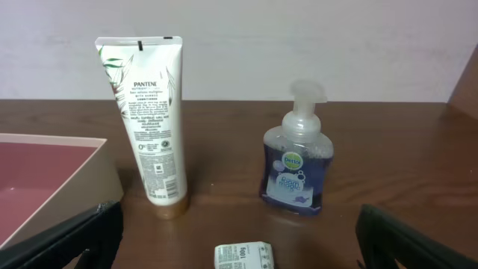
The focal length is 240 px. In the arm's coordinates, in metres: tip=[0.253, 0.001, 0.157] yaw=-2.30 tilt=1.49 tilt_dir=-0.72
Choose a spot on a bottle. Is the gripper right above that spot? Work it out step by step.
Bottle: at (297, 146)
Spot straight below the gripper: below the image
Gap right in the image ~ 0.063 m
Gap up in the image ~ 0.164 m
Image right, in the arm's axes = (cos(yaw), sin(yaw)) = (cos(-2.30), sin(-2.30)) = (-0.666, -0.746)
Image up, in the arm's axes = (-sin(yaw), cos(yaw)) = (0.746, -0.666)
Move = gap right * image right + gap up * image up = 0.063 * (-0.666, -0.746) + 0.164 * (0.746, -0.666) = (0.080, -0.156) m
New position = tip + move = (0.253, 0.001) + (0.080, -0.156) = (0.333, -0.155) m
Distance to move = sqrt(0.080**2 + (-0.156)**2) = 0.175 m
Lined up (within 0.02 m)? 0.175 >= 0.02, so no
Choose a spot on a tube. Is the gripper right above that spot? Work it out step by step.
Tube: at (142, 60)
Spot straight below the gripper: below the image
Gap right in the image ~ -0.087 m
Gap up in the image ~ 0.156 m
Image right, in the arm's axes = (cos(yaw), sin(yaw)) = (cos(-2.30), sin(-2.30)) = (-0.666, -0.746)
Image up, in the arm's axes = (-sin(yaw), cos(yaw)) = (0.746, -0.666)
Move = gap right * image right + gap up * image up = -0.087 * (-0.666, -0.746) + 0.156 * (0.746, -0.666) = (0.174, -0.039) m
New position = tip + move = (0.253, 0.001) + (0.174, -0.039) = (0.427, -0.038) m
Distance to move = sqrt(0.174**2 + (-0.039)**2) = 0.178 m
Lined up (within 0.02 m)? 0.178 >= 0.02, so no
